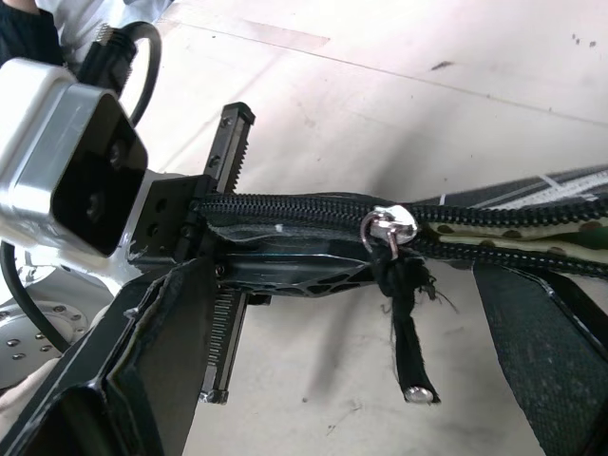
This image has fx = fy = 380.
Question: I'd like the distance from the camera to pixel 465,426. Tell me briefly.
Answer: Somewhere near 0.145 m.

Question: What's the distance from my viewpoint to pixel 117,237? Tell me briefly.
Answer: I'd estimate 0.121 m.

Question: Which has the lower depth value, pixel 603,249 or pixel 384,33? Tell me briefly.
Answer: That's pixel 603,249.

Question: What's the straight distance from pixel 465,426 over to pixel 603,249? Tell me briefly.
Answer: Looks like 0.103 m.

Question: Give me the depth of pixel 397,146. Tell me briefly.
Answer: It's 0.228 m away.

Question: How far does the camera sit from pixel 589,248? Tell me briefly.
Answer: Estimated at 0.073 m.

